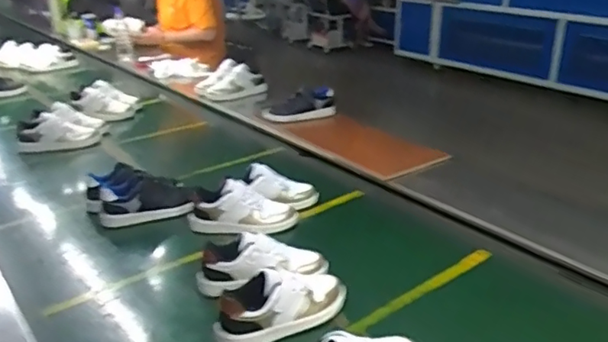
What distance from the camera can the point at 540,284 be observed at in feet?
3.044

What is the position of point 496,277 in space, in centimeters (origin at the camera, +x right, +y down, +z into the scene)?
(32.9, 18.2, 93.3)

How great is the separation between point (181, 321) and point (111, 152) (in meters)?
0.829

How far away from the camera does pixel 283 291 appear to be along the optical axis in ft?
2.619

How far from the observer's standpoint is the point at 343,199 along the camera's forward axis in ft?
4.019

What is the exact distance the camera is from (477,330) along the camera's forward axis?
86.1 cm

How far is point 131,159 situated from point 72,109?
0.248 meters

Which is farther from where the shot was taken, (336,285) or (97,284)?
(97,284)

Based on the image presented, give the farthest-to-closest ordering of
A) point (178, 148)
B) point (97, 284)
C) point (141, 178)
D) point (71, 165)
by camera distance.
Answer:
1. point (178, 148)
2. point (71, 165)
3. point (141, 178)
4. point (97, 284)

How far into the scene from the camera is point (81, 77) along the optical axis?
8.877 feet

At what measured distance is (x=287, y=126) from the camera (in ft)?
5.273

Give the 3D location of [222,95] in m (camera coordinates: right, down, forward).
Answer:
(-0.283, -0.265, 1.948)

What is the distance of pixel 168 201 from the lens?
1.207m

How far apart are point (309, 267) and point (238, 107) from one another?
1102 millimetres

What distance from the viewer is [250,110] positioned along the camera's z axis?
1.969 metres

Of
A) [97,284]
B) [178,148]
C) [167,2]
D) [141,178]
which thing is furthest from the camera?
[167,2]

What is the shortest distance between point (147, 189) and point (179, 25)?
5.574ft

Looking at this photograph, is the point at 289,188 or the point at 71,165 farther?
the point at 71,165

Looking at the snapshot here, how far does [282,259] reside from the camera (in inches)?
36.78

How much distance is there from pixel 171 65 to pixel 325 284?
1694 millimetres

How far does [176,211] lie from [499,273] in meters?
0.646

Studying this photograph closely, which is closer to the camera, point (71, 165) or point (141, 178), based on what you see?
point (141, 178)

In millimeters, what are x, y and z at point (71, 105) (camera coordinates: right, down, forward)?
(-695, -196, 1695)
